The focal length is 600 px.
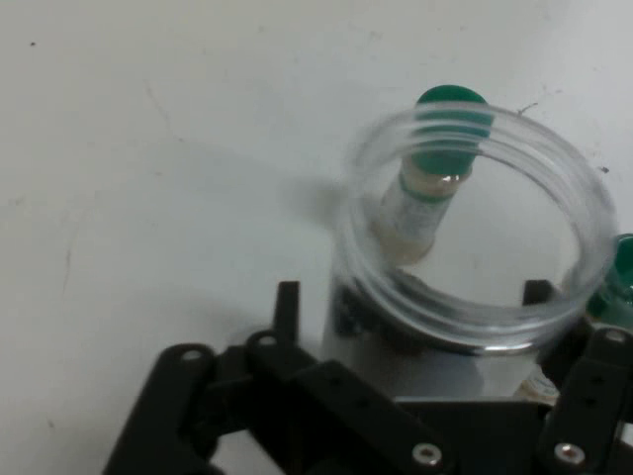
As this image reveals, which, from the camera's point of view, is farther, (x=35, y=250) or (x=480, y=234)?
(x=480, y=234)

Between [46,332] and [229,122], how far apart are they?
6.68 inches

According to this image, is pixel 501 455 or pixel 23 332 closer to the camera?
pixel 501 455

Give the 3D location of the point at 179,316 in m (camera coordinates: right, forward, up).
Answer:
(-0.070, 0.303, -0.040)

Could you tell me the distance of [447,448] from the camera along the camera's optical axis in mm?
93

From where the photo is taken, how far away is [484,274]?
1.111 feet

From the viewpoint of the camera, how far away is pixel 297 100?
403 mm

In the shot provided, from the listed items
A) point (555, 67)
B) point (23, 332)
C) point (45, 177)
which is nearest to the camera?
point (23, 332)

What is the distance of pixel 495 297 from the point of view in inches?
13.01

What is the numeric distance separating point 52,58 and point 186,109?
9.8 centimetres

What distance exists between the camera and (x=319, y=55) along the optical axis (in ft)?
1.420

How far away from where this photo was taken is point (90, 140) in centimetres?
36.3

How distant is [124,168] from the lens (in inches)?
13.92

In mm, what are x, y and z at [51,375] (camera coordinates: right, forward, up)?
(-122, 278, -64)

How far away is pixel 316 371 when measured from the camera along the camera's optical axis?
0.395 ft

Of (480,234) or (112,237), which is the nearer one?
(112,237)

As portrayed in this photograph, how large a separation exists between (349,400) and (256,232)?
0.771 feet

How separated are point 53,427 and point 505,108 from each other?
1.121 feet

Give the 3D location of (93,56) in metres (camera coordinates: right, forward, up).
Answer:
(-0.150, 0.406, 0.121)

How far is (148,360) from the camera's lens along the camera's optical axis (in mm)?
288

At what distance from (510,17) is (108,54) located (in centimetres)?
31.4

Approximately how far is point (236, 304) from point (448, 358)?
0.578 feet

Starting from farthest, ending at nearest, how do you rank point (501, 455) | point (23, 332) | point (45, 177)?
point (45, 177) → point (23, 332) → point (501, 455)
